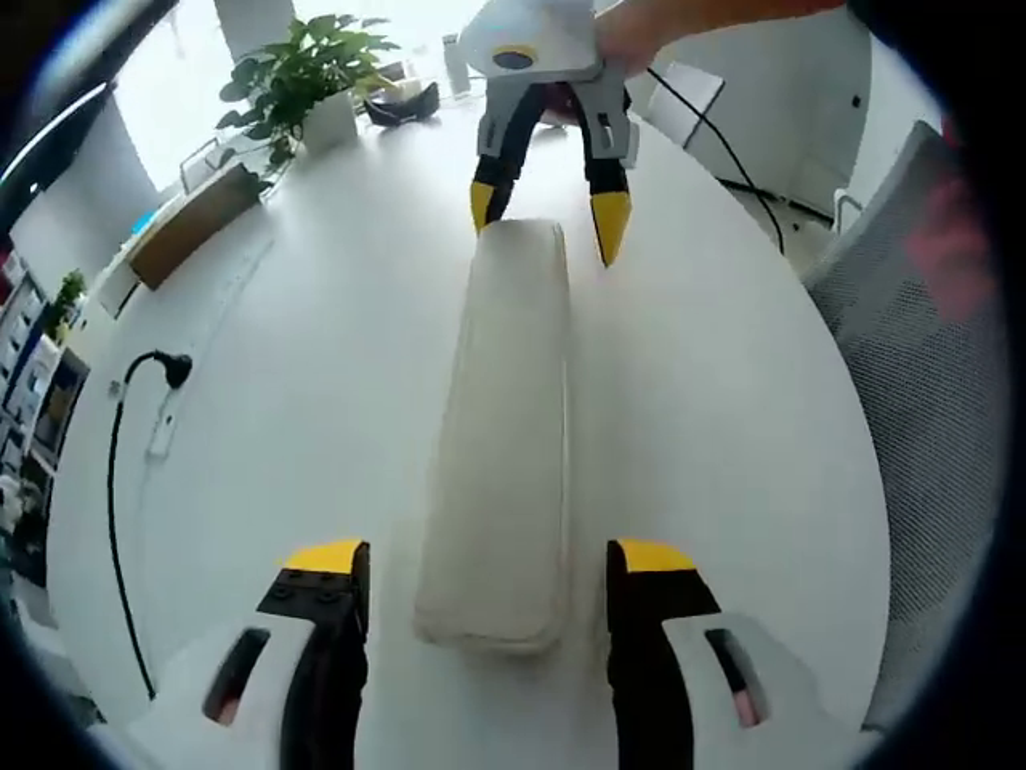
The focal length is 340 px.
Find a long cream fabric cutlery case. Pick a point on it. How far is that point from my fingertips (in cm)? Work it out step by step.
Where the fingertips would meet: at (494, 520), depth ≈ 12.4 cm
Long cream fabric cutlery case: at (510, 432), depth ≈ 13.6 cm
Forward = object depth − fingertip depth = 13.6 − 12.4 = 1.2 cm
Right of the fingertips ≈ 0.6 cm
Down from the fingertips ≈ -3.3 cm
Straight-line distance = √(forward² + right² + down²) = √(1.2² + 0.6² + (-3.3)²) = 3.6 cm
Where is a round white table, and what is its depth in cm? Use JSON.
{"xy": [305, 432], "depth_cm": 18.3}
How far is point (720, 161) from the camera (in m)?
1.60
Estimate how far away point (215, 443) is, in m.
0.18
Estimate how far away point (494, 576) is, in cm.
10.7
